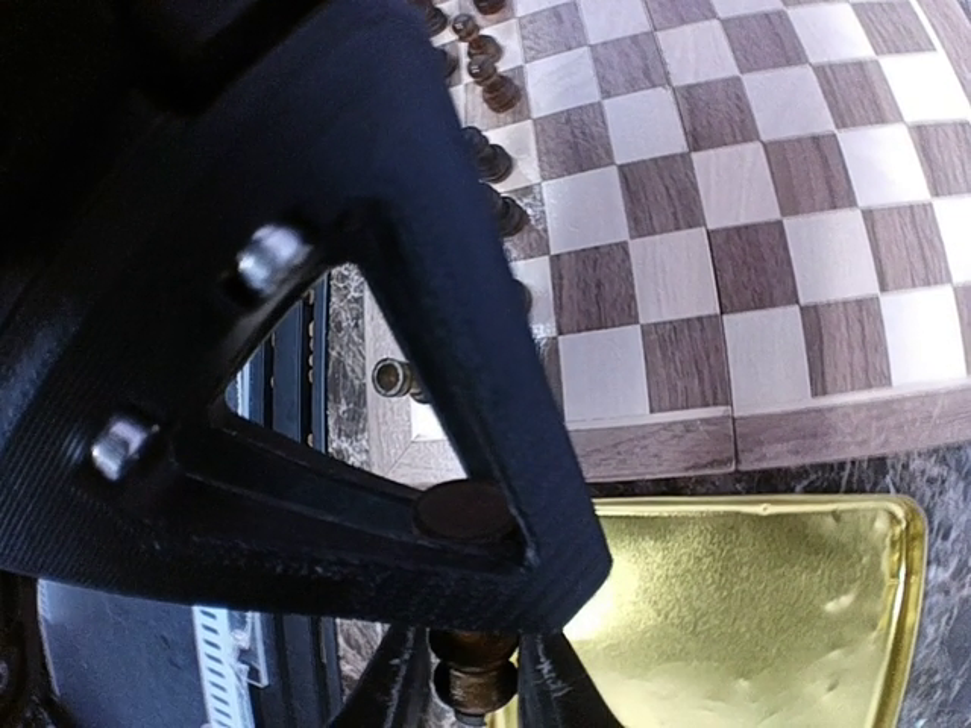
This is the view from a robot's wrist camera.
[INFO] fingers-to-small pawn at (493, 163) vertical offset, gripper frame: 7.5 cm up
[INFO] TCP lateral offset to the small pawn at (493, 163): 0.8 cm to the right
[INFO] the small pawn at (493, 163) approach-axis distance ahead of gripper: 14.6 cm
